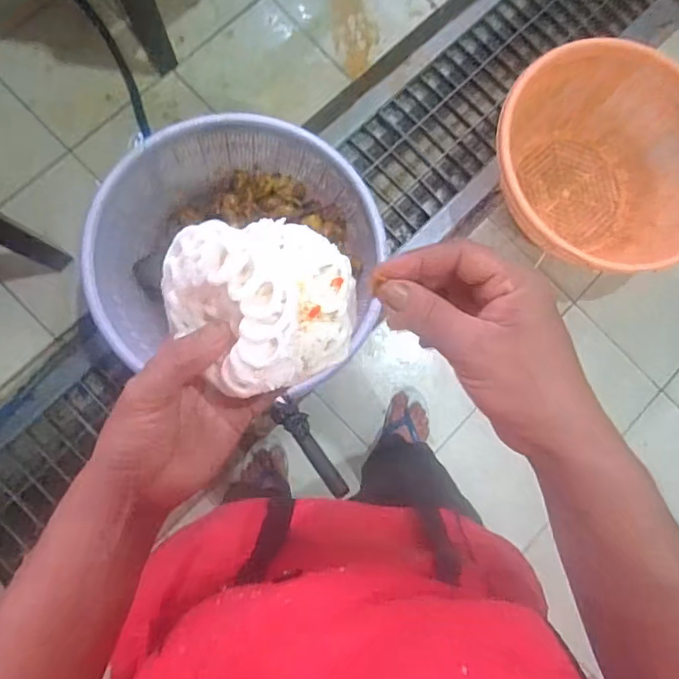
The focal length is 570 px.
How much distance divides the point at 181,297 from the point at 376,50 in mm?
1276

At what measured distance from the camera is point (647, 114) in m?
1.312

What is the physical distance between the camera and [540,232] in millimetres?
1145

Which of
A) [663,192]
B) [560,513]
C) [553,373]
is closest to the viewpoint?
[553,373]

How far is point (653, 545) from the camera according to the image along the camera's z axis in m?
0.290

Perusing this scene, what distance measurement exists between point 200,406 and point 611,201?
1312mm

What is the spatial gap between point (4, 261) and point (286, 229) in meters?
1.136

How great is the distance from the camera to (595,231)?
1359mm

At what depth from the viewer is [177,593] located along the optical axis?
0.458 meters

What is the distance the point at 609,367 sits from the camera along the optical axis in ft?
4.489

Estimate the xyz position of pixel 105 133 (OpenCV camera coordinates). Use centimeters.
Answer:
(-56.7, -50.2, 139.6)

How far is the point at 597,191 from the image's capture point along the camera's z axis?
1.381 m

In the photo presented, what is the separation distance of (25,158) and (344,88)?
744mm

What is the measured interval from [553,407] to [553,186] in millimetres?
1247

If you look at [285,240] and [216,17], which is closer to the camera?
[285,240]

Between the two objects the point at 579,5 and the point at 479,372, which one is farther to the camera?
the point at 579,5

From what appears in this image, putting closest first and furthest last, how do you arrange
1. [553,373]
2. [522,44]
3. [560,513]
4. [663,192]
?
1. [553,373]
2. [560,513]
3. [663,192]
4. [522,44]

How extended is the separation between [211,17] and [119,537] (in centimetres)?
136.9

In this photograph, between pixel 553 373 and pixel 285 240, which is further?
pixel 285 240

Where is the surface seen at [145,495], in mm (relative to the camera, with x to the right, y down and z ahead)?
(-115, 93, 354)

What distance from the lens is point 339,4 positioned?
1.394 metres

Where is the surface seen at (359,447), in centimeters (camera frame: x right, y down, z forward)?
(4.7, 24.5, 131.5)

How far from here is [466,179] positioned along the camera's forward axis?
1.434m
